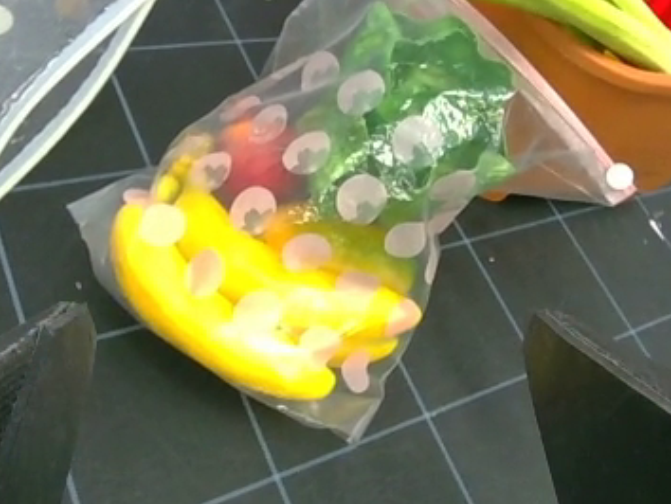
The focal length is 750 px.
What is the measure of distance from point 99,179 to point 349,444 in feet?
0.749

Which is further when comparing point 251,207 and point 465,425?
point 465,425

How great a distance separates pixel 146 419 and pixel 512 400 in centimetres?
24.2

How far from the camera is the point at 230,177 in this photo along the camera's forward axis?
40.1cm

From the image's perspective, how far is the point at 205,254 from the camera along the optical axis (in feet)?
1.270

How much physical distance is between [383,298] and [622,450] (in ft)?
1.012

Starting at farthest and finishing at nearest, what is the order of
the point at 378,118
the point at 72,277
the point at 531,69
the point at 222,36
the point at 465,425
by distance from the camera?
1. the point at 222,36
2. the point at 465,425
3. the point at 72,277
4. the point at 531,69
5. the point at 378,118

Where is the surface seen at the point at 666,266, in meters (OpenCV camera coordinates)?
(0.282, 0.012, 0.637)

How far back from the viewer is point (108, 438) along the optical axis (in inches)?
15.46

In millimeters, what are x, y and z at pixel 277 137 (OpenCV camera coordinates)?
(-31, -61, 393)

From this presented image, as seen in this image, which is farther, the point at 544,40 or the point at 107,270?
the point at 544,40

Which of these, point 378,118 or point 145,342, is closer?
point 378,118

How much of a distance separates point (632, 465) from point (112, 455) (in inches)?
13.24

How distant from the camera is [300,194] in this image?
0.378 meters

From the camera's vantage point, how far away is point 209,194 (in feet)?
1.324

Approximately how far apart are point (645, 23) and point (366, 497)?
328mm

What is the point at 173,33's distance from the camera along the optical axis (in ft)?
1.856

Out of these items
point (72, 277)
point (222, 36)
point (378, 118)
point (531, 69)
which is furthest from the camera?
point (222, 36)

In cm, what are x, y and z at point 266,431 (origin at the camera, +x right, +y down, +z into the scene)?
(-4.0, 10.2, 42.7)

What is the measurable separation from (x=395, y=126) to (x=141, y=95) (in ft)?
0.752

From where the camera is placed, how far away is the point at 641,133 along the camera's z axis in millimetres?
526

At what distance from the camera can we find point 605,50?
44.8cm

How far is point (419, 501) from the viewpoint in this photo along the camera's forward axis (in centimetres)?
44.0
